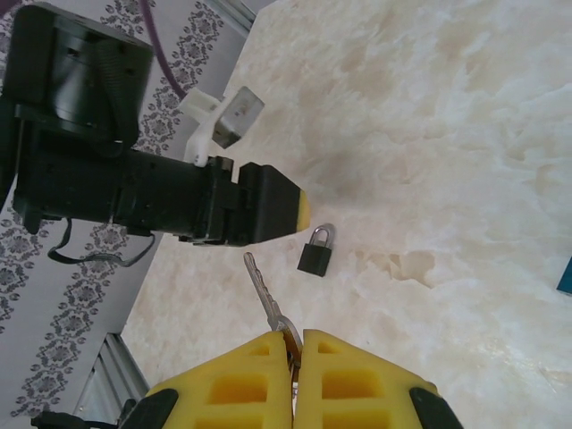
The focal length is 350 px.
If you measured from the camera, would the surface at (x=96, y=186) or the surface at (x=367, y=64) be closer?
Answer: The surface at (x=96, y=186) sits closer.
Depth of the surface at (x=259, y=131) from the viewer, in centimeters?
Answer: I'd say 53.9 cm.
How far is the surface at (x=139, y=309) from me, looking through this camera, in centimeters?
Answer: That's 63.3 cm.
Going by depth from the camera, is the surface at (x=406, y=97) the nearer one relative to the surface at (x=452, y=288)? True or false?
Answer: False
